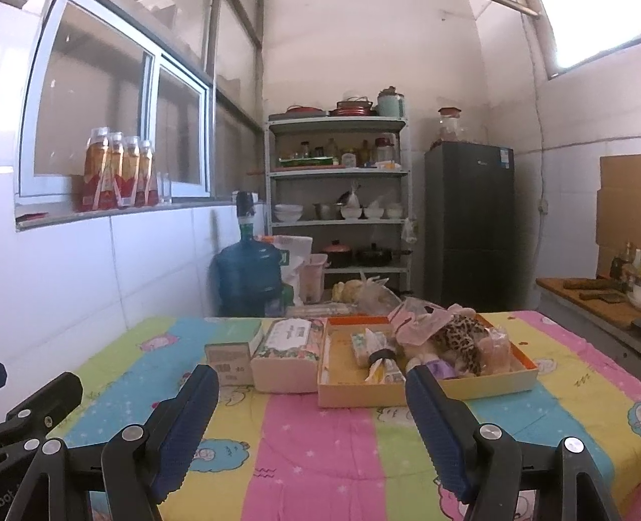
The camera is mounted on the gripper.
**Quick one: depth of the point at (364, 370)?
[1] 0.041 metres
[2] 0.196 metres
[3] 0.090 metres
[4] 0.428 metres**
4

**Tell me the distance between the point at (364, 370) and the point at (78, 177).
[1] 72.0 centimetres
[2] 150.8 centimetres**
1

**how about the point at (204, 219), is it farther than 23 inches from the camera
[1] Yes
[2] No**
1

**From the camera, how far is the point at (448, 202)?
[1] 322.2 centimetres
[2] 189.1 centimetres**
2

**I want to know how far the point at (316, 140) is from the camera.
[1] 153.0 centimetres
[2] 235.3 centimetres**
2

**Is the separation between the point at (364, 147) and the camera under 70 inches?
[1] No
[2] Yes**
1

